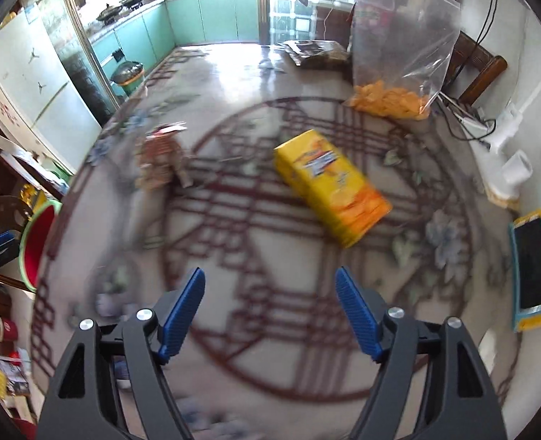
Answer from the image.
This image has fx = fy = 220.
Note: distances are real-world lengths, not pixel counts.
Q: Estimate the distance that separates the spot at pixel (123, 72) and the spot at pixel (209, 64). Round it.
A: Approximately 166 centimeters.
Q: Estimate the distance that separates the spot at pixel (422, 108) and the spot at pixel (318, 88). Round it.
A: Approximately 19 centimeters.
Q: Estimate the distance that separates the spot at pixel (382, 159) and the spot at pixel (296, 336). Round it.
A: Approximately 25 centimeters.
